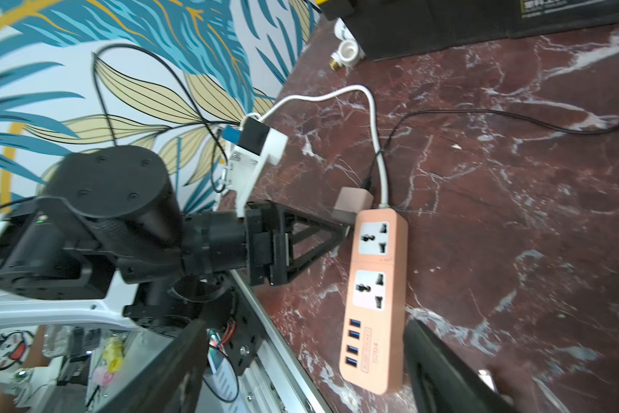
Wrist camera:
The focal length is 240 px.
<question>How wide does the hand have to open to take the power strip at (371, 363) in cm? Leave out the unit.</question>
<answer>5.6</answer>
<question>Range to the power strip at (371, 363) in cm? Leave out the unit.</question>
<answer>21.7</answer>
